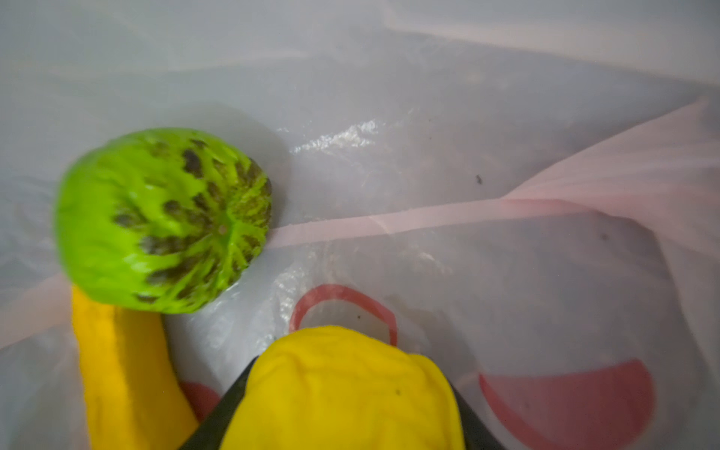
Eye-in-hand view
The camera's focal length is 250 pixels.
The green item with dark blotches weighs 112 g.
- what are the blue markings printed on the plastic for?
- The markings on the plastic are red, not blue, and their purpose isn't clear.
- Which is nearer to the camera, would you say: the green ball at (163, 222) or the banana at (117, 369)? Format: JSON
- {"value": "green ball"}
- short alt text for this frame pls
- Toy-like produce on a translucent plastic bag
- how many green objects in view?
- One
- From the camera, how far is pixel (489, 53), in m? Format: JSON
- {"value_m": 0.126}
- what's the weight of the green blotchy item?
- 112 g
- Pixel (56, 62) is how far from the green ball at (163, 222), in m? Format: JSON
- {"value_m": 0.222}
